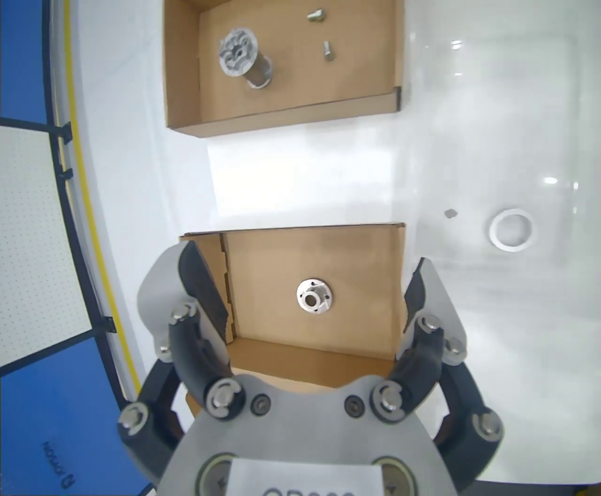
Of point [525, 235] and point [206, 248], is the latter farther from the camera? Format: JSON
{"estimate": true}
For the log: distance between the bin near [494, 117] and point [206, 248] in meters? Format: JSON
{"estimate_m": 0.427}
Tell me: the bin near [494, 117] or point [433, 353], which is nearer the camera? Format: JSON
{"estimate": "point [433, 353]"}
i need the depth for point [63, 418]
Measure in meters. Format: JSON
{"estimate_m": 1.048}
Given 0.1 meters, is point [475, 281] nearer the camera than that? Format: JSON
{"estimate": false}
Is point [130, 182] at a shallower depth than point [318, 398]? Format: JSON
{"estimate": false}
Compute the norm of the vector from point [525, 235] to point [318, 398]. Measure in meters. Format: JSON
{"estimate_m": 0.318}
